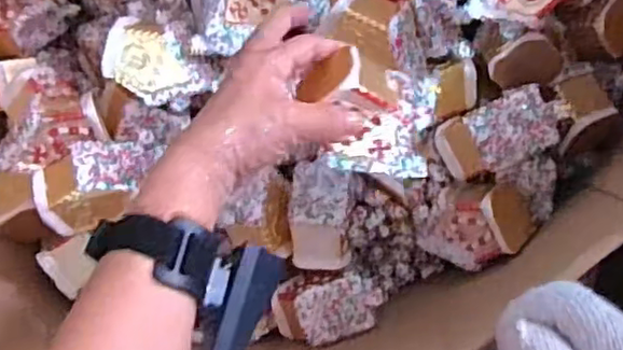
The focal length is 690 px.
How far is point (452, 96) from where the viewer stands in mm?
554

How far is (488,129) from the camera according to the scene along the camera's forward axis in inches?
19.86

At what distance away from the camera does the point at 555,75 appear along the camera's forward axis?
549 mm

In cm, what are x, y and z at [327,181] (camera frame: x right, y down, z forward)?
(1.3, 0.5, 56.4)

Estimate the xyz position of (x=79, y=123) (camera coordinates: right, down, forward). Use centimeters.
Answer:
(-18.7, -4.2, 55.8)

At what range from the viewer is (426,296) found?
24.52 inches

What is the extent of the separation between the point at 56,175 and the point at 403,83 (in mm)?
293

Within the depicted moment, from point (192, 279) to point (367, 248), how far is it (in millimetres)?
284

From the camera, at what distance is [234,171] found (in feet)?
1.256

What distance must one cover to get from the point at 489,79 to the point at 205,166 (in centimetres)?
28.1

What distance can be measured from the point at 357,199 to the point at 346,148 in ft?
0.502

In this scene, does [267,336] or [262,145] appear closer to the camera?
[262,145]

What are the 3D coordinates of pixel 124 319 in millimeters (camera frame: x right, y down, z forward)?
(-88, 68, 327)

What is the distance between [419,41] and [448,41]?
1.34 inches

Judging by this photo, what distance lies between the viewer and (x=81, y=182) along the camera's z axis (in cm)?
51.8

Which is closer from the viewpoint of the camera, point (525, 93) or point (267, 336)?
point (525, 93)

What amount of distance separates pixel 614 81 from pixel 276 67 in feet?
1.112

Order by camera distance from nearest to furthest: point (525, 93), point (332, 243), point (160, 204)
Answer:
point (160, 204), point (525, 93), point (332, 243)

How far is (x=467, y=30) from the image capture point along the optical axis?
58.8 cm

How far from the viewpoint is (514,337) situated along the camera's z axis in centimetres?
36.5

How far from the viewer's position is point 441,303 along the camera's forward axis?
62.0 cm

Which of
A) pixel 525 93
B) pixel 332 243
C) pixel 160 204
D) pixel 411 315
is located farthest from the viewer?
pixel 411 315

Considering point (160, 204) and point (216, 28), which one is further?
point (216, 28)
